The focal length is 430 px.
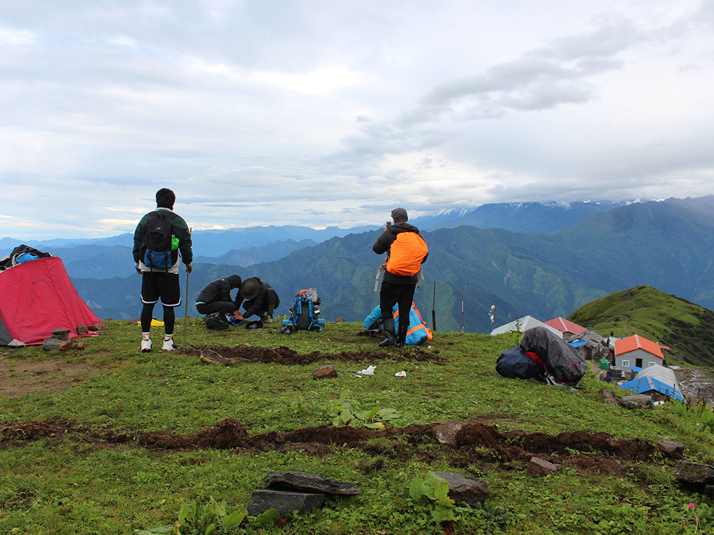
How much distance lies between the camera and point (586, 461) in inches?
179

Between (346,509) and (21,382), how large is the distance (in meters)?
6.99

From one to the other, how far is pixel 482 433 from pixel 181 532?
3300mm

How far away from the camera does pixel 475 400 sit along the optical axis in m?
6.91

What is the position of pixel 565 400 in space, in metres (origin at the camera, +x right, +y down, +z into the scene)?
(3.44, 2.22, 7.18)

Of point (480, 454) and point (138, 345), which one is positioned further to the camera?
point (138, 345)

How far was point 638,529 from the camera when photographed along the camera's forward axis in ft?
11.0

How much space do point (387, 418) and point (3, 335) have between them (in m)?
10.1

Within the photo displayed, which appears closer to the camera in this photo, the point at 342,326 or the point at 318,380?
the point at 318,380

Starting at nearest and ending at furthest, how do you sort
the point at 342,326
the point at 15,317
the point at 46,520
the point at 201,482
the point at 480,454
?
the point at 46,520 < the point at 201,482 < the point at 480,454 < the point at 15,317 < the point at 342,326

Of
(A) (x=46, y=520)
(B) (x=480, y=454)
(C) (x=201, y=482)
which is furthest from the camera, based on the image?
(B) (x=480, y=454)

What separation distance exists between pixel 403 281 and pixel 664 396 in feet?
22.5

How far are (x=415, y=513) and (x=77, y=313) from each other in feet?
42.0

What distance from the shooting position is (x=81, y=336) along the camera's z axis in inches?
460

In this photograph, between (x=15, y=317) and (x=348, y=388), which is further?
(x=15, y=317)

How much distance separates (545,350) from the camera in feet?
27.8

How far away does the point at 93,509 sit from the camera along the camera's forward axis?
3397mm

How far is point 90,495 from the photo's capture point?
12.1 feet

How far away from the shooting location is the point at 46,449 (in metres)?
4.61

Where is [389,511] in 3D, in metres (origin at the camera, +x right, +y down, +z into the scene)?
(0.26, 2.00, 3.50)

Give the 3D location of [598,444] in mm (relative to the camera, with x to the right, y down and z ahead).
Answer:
(2798, 2057, 5039)

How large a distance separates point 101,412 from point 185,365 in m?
2.68

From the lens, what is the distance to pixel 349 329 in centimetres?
1420
